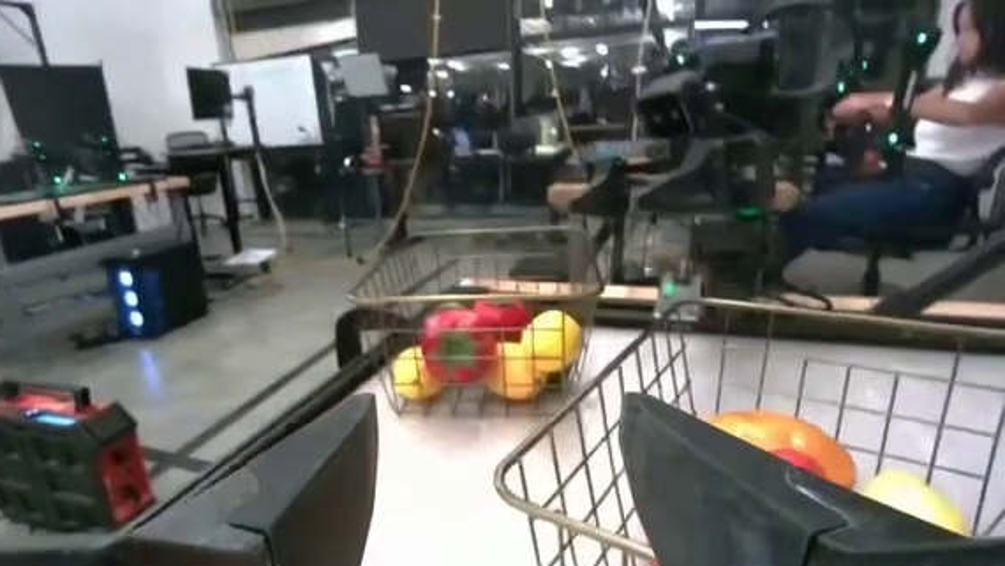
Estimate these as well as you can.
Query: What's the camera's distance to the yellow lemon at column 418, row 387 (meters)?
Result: 0.529 meters.
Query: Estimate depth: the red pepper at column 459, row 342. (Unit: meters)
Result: 0.495 meters.
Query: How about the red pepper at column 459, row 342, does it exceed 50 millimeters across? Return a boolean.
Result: True
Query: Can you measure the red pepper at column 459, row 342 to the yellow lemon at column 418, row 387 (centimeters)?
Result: 6.6 centimeters.
